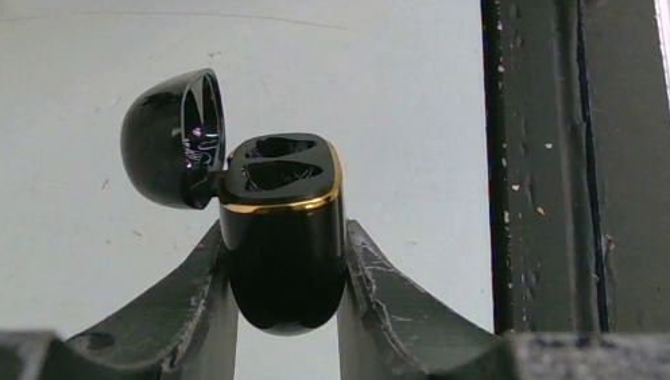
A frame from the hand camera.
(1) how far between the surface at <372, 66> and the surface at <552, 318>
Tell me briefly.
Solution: About 195 mm, straight-line.
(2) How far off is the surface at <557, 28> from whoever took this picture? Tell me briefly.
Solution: The depth is 413 mm.
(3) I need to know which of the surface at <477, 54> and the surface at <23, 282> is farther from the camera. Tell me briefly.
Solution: The surface at <477, 54>, by depth.
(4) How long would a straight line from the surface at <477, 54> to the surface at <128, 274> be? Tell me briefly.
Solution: Roughly 271 mm in a straight line.
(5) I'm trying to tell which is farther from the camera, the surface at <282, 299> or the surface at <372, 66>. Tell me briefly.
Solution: It's the surface at <372, 66>.
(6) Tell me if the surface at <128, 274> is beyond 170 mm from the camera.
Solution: Yep
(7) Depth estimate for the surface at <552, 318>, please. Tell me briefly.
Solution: 364 mm, roughly.
